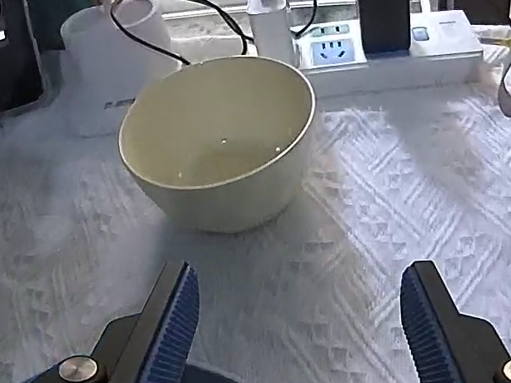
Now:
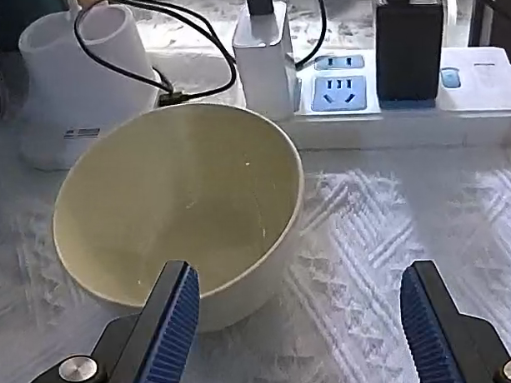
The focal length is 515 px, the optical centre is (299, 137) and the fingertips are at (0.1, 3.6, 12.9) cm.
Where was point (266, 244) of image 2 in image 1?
[285, 158]
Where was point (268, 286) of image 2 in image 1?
[289, 191]
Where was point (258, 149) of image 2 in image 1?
[275, 87]
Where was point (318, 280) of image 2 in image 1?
[330, 187]
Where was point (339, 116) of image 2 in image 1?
[334, 68]
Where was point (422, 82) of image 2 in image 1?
[397, 36]
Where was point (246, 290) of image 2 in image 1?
[271, 198]
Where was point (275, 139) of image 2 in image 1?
[289, 76]
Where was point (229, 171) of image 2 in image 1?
[252, 109]
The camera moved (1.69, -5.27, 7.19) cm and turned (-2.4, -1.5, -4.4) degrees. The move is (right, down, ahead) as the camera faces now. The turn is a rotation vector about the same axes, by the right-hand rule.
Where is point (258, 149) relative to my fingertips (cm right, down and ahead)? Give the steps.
Match in image 1: (275, 87)
Lens distortion: small
Without the rotation = (275, 87) rotated by (2.4, 1.5, 4.4) degrees = (293, 64)
Shift in y = 64 − 149 = -85 px
Pixels from centre = 64 − 137 = -73 px
Depth = (focal length × move down − pixels from centre × move ahead) ÷ shift = (515 × (-5.27) − (-73) × 7.19) ÷ (-85) = (-2714.05 − (-524.87)) ÷ (-85) = -2189.18 ÷ (-85) = 25.8 cm
Right of the camera = (x − centre x) × depth ÷ focal length = (258 − 299) × 25.8 ÷ 515 = -2.1 cm
Down from the camera = (y − centre y) × depth ÷ focal length = (149 − 137) × 25.8 ÷ 515 = 0.6 cm
From the fingertips = (right, down, depth) − fingertips = (-2.1, 0.6, 25.8) − (0.1, 3.6, 12.9) = (-2.2, -3.0, 12.9) cm
If I closed now, would that point be between the fingertips? no
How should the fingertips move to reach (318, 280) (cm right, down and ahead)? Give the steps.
Match in image 1: (330, 187)
Lens distortion: small
Without the rotation = (330, 187) rotated by (2.4, 1.5, 4.4) degrees = (340, 168)
Shift in y = 168 − 280 = -112 px
Pixels from centre = 168 − 137 = 31 px
Depth = (focal length × move down − pixels from centre × move ahead) ÷ shift = (515 × (-5.27) − 31 × 7.19) ÷ (-112) = (-2714.05 − 222.89) ÷ (-112) = -2936.94 ÷ (-112) = 26.2 cm
Right of the camera ≈ 1.0 cm
Down from the camera ≈ 7.5 cm
From the fingertips = (right, down, depth) − fingertips = (1.0, 7.5, 26.2) − (0.1, 3.6, 12.9) = (0.9, 3.9, 13.3) cm
If I closed now, would that point be between the fingertips? no
